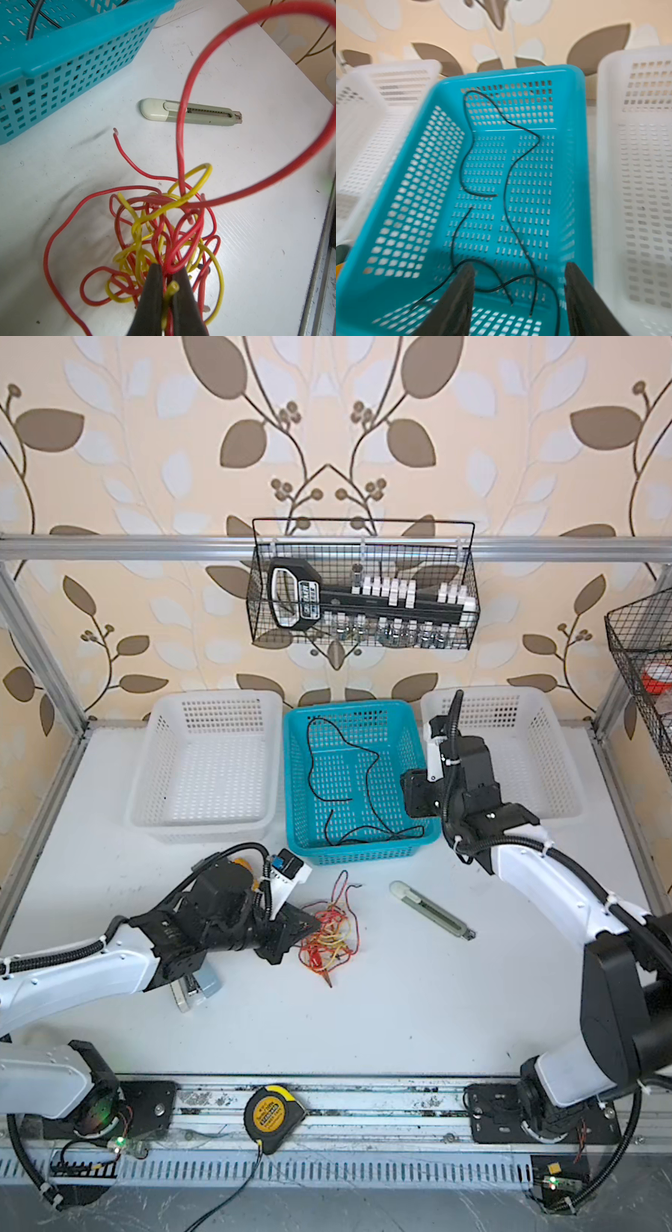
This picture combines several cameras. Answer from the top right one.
Along the tool axis, the blue basket at (416, 176) sits beyond the tool tip by 19.2 centimeters.
With respect to the fingers, the blue basket at (416, 176) is located on the left.
